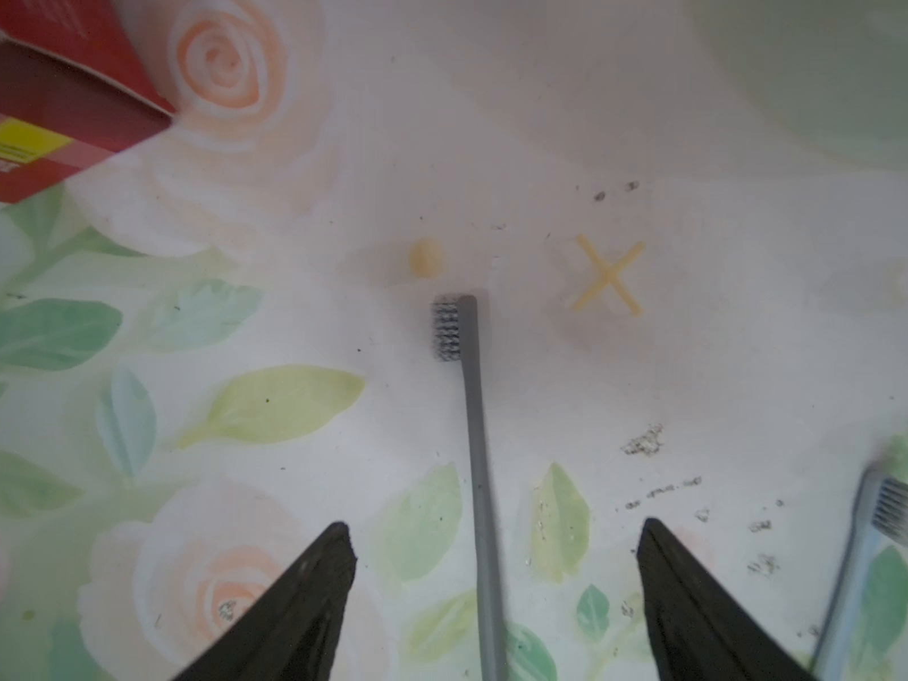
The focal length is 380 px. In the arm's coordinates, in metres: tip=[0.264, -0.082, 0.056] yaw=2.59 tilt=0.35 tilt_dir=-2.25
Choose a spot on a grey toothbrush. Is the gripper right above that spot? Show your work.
Grey toothbrush: pixel (476, 449)
Spot straight below the gripper: (493, 462)
Gap right in the picture ≈ -0.005 m
Gap up in the picture ≈ 0.005 m
Picture right, in the arm's axes = (cos(yaw), sin(yaw)) = (cos(2.59), sin(2.59)) = (-0.852, 0.524)
Picture up, in the arm's axes = (-sin(yaw), cos(yaw)) = (-0.524, -0.852)
Move = gap right · picture right + gap up · picture up = -0.005 · (-0.852, 0.524) + 0.005 · (-0.524, -0.852) = (0.002, -0.007) m
New position = tip + move = (0.264, -0.082) + (0.002, -0.007) = (0.266, -0.089) m
Distance to move = √(0.002² + (-0.007)²) = 0.007 m
Lined up (within 0.02 m)? 0.007 < 0.02, so yes
